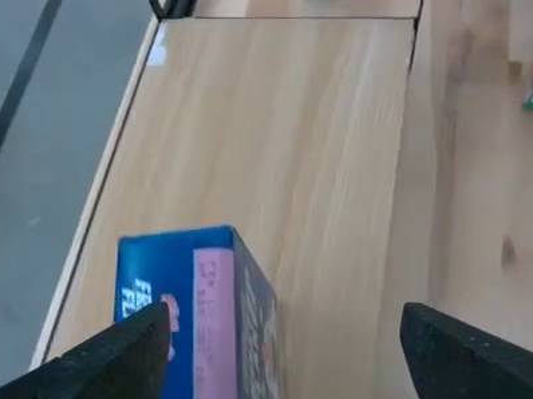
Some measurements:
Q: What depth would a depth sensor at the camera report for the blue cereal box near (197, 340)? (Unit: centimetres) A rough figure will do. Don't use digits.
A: thirteen centimetres
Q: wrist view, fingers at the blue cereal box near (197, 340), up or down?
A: down
